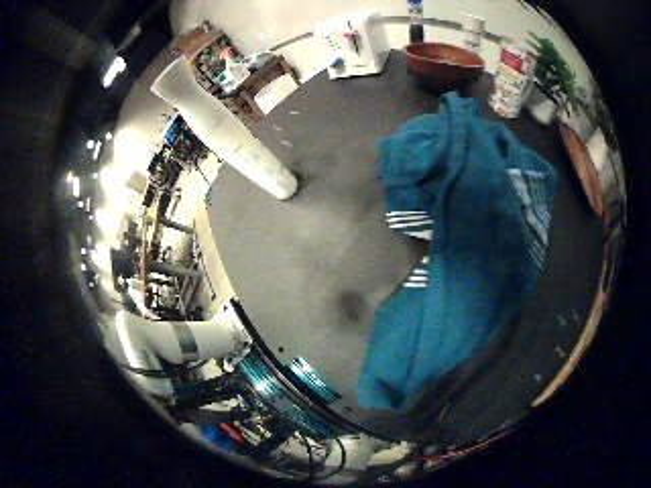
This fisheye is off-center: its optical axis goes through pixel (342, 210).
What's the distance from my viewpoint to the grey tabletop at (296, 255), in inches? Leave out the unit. 8.5
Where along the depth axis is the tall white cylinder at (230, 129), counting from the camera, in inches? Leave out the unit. 5.7
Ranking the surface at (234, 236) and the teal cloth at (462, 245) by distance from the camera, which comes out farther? surface at (234, 236)
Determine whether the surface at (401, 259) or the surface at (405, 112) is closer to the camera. surface at (401, 259)
